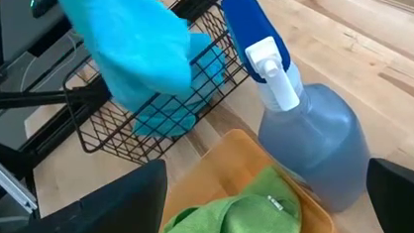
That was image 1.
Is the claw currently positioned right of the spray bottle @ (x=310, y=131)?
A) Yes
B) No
B)
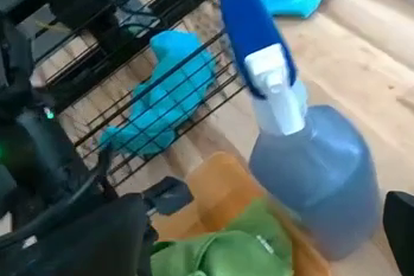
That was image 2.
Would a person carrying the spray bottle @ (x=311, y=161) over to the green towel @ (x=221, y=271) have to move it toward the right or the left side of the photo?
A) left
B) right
A)
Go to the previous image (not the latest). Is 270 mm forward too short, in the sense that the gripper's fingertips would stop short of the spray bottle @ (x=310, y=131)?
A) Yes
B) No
B)
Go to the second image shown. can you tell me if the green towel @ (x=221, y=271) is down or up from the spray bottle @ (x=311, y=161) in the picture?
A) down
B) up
A)
